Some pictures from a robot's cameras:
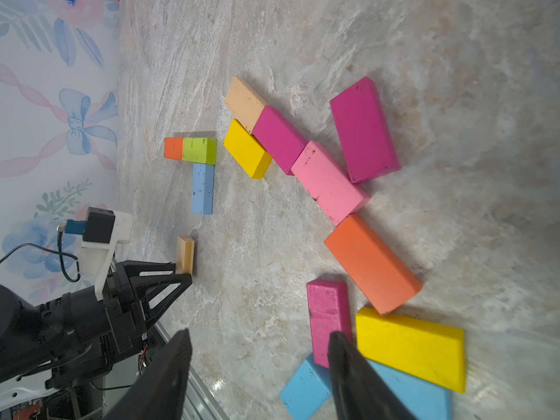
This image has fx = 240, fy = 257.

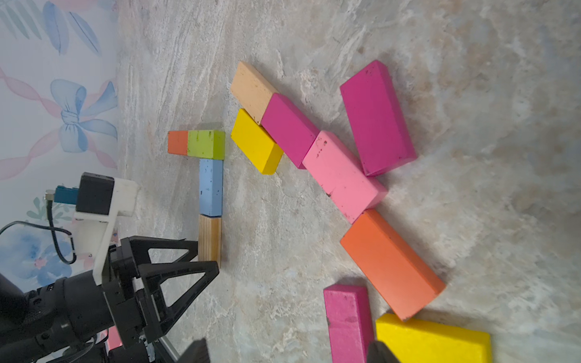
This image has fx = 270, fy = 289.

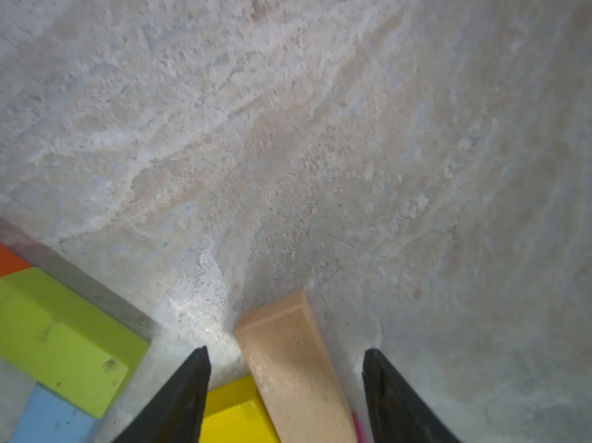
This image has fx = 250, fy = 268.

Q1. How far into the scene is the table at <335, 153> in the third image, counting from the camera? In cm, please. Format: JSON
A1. {"value_cm": 10.3}

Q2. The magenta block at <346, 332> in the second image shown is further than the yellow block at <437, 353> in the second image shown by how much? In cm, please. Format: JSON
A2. {"value_cm": 4.0}

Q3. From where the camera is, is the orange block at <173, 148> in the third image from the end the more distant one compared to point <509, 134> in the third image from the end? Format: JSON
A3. {"value": true}

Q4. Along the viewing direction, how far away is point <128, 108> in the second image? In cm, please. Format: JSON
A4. {"value_cm": 54.4}

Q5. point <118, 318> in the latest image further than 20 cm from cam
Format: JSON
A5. {"value": false}

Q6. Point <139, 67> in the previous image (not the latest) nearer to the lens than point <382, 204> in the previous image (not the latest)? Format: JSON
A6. {"value": false}

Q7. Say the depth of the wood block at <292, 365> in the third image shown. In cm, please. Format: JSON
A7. {"value_cm": 9.9}

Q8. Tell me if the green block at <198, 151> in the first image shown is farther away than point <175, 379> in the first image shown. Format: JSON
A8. {"value": true}

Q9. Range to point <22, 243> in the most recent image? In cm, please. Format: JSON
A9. {"value_cm": 10.9}

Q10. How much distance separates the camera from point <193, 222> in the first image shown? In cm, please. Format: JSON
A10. {"value_cm": 33.8}

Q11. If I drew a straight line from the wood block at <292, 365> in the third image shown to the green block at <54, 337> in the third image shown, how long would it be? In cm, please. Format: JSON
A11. {"value_cm": 9.8}

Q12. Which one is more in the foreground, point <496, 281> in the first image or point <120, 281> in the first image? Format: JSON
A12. {"value": "point <496, 281> in the first image"}

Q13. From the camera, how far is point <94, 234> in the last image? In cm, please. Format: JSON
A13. {"value_cm": 10.8}

